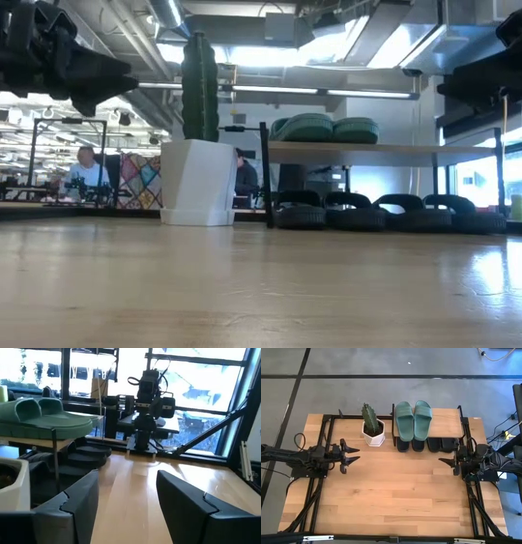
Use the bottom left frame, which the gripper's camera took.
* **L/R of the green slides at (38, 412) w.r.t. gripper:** left
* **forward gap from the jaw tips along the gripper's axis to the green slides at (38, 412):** 30.4 centimetres
